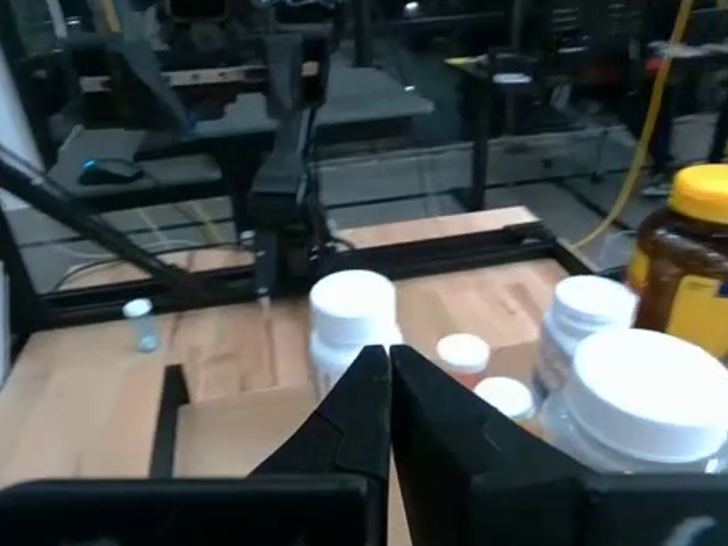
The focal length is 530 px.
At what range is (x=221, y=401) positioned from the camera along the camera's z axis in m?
0.341

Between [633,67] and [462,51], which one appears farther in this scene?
[462,51]

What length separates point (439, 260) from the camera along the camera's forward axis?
0.764 m

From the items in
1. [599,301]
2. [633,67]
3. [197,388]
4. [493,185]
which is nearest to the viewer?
[599,301]

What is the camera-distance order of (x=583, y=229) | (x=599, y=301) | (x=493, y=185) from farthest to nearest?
(x=493, y=185), (x=583, y=229), (x=599, y=301)

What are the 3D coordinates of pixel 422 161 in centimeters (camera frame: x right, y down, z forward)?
(40.4, -77.5, 368.7)

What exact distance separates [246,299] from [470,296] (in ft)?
0.983

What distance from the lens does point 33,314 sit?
0.676 metres

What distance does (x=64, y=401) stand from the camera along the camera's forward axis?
0.560 meters

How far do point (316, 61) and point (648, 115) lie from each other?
2.705m

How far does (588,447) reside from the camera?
181 mm

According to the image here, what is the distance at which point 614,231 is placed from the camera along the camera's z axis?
274.7cm

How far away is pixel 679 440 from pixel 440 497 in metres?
0.131

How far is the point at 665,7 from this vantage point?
92.68 inches

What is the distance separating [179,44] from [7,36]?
3.858 meters

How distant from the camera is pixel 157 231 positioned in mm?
1045

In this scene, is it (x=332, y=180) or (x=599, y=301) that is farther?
(x=332, y=180)

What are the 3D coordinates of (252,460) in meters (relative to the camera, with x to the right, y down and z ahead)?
(-0.064, 0.107, 0.298)

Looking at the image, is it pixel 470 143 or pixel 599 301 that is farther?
pixel 470 143

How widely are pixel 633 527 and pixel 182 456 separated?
0.308 metres

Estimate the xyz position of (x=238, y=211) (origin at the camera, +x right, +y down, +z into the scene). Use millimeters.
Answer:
(-248, -120, 1032)

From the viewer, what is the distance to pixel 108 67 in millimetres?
336

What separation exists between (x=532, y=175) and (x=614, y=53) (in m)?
1.148
